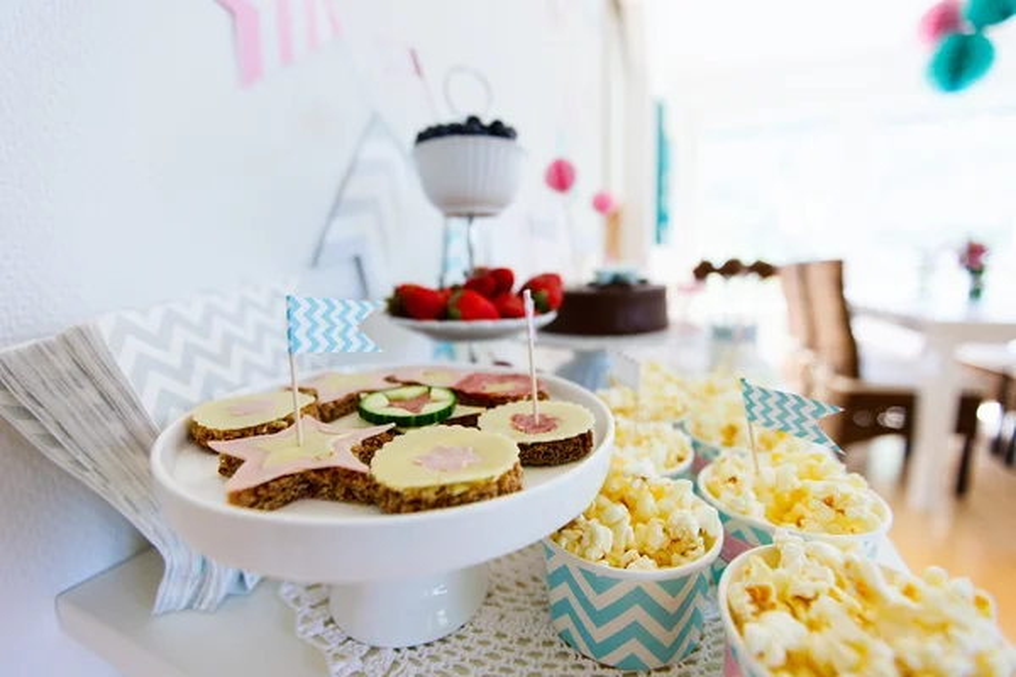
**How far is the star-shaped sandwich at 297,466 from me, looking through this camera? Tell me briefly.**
The camera is 11.4 in from the star-shaped sandwich at 297,466.

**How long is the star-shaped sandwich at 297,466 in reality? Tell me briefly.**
Around 3.2 in, longest side.

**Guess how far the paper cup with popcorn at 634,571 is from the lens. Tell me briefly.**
Roughly 12.4 in from the viewpoint.

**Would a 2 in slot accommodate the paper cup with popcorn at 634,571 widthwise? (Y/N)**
N

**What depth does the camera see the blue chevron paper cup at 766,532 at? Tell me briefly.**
The blue chevron paper cup at 766,532 sits about 13.8 in away.

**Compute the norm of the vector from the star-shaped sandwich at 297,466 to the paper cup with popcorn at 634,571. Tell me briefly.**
roughly 6.9 in

